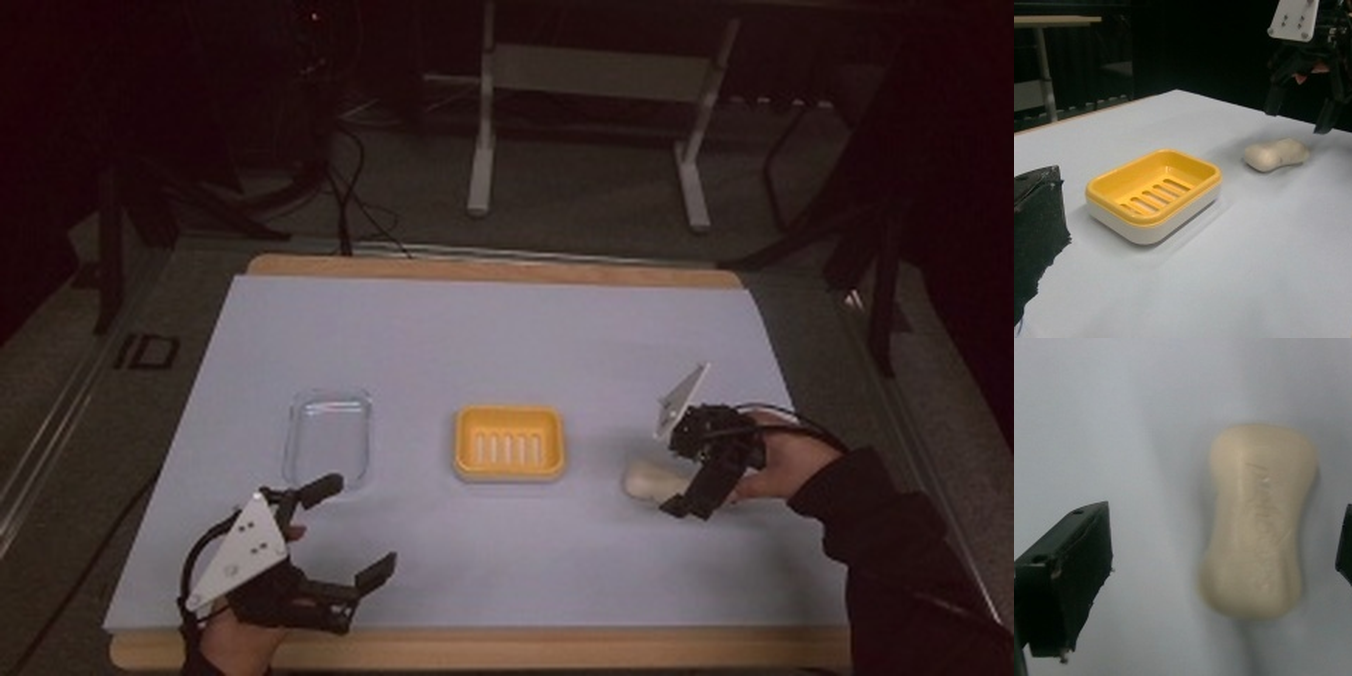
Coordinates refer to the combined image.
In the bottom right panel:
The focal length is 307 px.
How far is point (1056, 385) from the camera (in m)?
0.167
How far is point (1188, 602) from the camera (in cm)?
17.6
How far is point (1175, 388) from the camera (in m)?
0.166
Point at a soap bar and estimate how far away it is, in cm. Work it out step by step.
Position in the image: (1261, 521)
Endpoints: (1248, 619), (1267, 424)
Size in pixels = sqrt((1267 - 1248)^2 + (619 - 424)^2) = 196 px
Actual size ≈ 9.5 cm
Depth = focal length * actual size / size in pixels = 307 * 9.5 / 196 = 14.9 cm
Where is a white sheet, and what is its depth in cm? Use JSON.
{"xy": [1107, 407], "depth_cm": 16.7}
